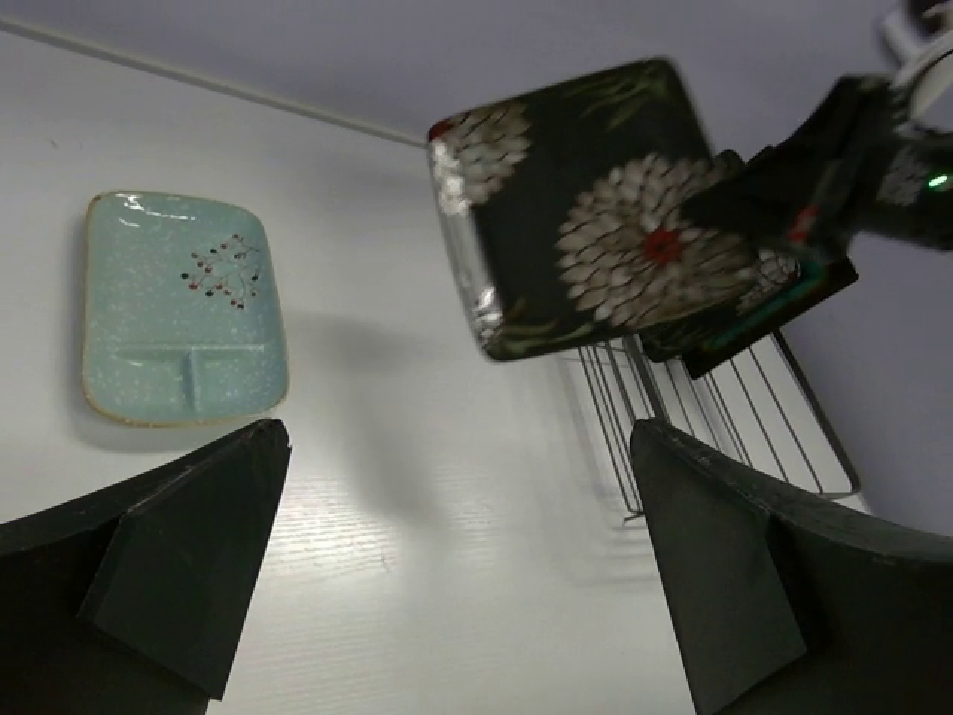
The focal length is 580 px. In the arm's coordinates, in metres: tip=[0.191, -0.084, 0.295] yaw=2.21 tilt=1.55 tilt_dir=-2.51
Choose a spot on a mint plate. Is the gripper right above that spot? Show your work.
Mint plate: at (183, 325)
Where the gripper would land: (267, 649)
Offset right in the image ≈ -0.110 m
Offset up in the image ≈ 0.211 m
Image right, in the arm's axes = (cos(yaw), sin(yaw)) = (cos(2.21), sin(2.21)) = (-0.597, 0.803)
Image up, in the arm's axes = (-sin(yaw), cos(yaw)) = (-0.803, -0.597)
Move = offset right × image right + offset up × image up = -0.110 × (-0.597, 0.803) + 0.211 × (-0.803, -0.597) = (-0.104, -0.214) m
Target = tip + move = (0.191, -0.084) + (-0.104, -0.214) = (0.087, -0.298) m
Length of the move = √((-0.104)² + (-0.214)²) = 0.238 m
Lined up (within 0.02 m)? 0.238 ≥ 0.02, so no
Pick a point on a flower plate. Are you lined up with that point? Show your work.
Flower plate: at (590, 209)
Where the gripper would land: (267, 649)
Offset right in the image ≈ 0.132 m
Offset up in the image ≈ 0.260 m
Image right, in the arm's axes = (cos(yaw), sin(yaw)) = (cos(2.21), sin(2.21)) = (-0.597, 0.803)
Image up, in the arm's axes = (-sin(yaw), cos(yaw)) = (-0.803, -0.597)
Move = offset right × image right + offset up × image up = 0.132 × (-0.597, 0.803) + 0.260 × (-0.803, -0.597) = (-0.288, -0.049) m
Target = tip + move = (0.191, -0.084) + (-0.288, -0.049) = (-0.097, -0.133) m
Length of the move = √((-0.288)² + (-0.049)²) = 0.292 m
Lined up (within 0.02 m)? 0.292 ≥ 0.02, so no
